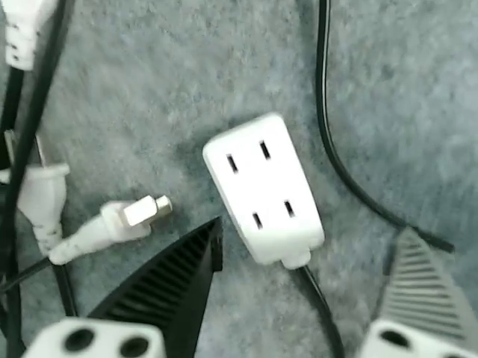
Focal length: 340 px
The physical width of the white outlet block at x=265, y=186 comes out to 2.9 cm.
From the lens, the white outlet block at x=265, y=186 is about 11.7 cm away.
The object referred to as the white outlet block at x=265, y=186 is roughly 5.8 cm long.
Going straight from the loose white plug at x=131, y=216 to the white outlet block at x=265, y=186 covers 5.5 cm.
